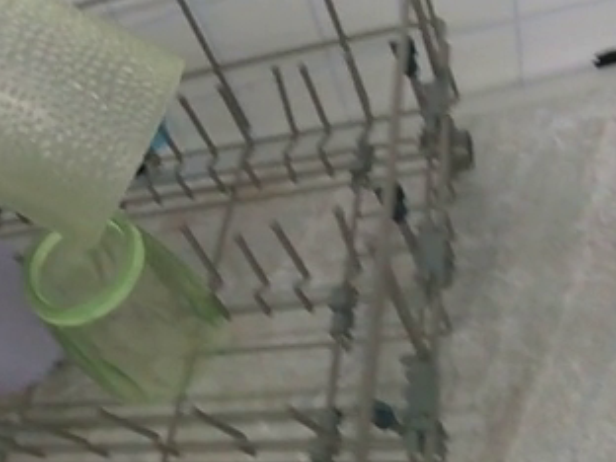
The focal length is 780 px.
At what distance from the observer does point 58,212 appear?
0.876 ft

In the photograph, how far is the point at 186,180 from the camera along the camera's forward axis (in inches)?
23.47

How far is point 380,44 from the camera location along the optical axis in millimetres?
555

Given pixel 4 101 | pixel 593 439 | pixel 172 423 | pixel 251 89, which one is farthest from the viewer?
pixel 251 89

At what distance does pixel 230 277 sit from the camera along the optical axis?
0.513 m

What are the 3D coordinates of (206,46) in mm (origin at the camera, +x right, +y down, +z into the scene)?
(-73, -132, 556)

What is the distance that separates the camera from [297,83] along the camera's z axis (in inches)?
22.97

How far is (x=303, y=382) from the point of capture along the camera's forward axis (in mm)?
440

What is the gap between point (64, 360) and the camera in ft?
1.634

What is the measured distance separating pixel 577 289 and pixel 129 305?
0.238m

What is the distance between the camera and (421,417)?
0.312m

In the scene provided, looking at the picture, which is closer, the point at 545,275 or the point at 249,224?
the point at 545,275

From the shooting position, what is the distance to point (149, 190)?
1.983 feet

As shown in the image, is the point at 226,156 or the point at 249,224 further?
the point at 226,156

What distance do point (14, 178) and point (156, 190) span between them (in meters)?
0.344

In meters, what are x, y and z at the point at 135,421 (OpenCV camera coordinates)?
(-0.104, 0.115, 0.460)

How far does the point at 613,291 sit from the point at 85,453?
1.041ft

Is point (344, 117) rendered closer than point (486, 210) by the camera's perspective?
No

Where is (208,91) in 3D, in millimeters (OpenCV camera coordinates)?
(-77, -107, 595)

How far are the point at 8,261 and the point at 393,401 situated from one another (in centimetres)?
22.7

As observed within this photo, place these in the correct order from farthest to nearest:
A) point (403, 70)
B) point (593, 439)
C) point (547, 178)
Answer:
point (547, 178) → point (593, 439) → point (403, 70)

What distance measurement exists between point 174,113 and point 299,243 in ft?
0.572

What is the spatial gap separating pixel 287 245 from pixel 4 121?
0.262 metres
